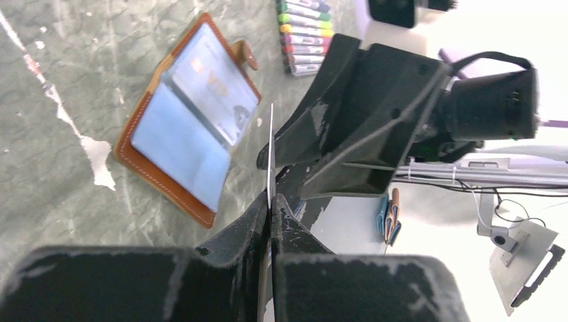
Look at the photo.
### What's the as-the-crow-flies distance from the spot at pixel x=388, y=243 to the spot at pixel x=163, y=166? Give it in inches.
Roughly 31.1 inches in a straight line.

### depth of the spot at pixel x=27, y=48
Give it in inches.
Somewhere near 6.0 inches.

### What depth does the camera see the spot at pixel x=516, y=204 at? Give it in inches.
The depth is 29.0 inches.

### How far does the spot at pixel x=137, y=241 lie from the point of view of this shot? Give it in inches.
Maybe 8.2 inches.

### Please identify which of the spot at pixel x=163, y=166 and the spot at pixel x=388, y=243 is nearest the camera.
The spot at pixel x=163, y=166 is the nearer one.

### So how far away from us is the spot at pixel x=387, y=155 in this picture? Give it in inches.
Around 8.2 inches.

